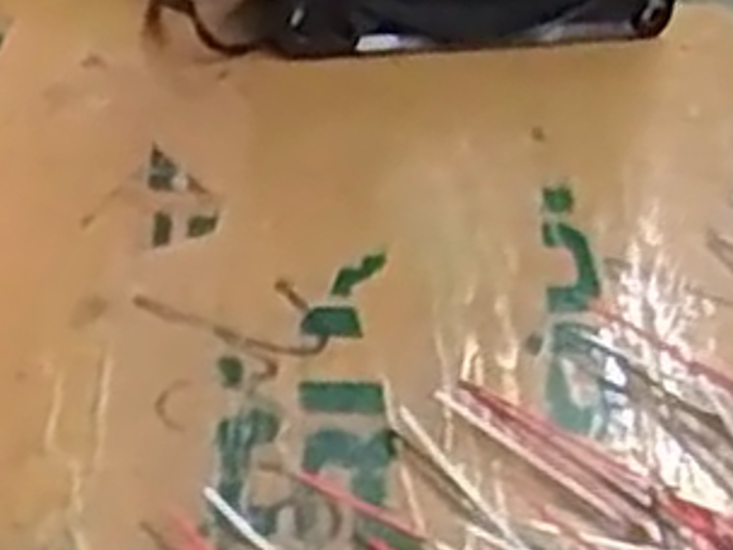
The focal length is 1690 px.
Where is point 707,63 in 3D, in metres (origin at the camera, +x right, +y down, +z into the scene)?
(0.100, -0.062, 0.489)

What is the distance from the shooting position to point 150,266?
0.397 metres

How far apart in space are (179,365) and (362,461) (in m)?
0.048

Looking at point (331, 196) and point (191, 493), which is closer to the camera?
point (191, 493)

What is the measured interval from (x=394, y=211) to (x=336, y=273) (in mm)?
30

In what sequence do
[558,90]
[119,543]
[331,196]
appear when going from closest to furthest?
[119,543]
[331,196]
[558,90]

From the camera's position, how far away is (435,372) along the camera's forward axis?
1.213 feet

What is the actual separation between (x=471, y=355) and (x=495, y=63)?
0.123 m

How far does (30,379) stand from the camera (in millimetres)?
363

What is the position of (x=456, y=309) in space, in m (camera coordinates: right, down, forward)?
(0.021, 0.008, 0.395)

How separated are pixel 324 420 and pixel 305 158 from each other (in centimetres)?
9.7

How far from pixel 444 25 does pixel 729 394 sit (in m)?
0.160

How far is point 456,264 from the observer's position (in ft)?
1.337

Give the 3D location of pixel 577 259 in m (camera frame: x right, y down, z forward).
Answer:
(0.051, -0.004, 0.410)

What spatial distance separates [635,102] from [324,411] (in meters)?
0.158

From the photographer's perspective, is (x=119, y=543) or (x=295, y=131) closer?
(x=119, y=543)

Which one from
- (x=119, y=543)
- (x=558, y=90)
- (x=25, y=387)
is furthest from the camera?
(x=558, y=90)

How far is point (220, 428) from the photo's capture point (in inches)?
13.95

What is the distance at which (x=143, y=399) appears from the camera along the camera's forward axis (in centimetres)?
36.0

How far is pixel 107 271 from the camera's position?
0.395m

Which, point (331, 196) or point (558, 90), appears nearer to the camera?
point (331, 196)

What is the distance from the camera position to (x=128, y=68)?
0.463 meters

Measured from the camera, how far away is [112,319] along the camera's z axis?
383 millimetres
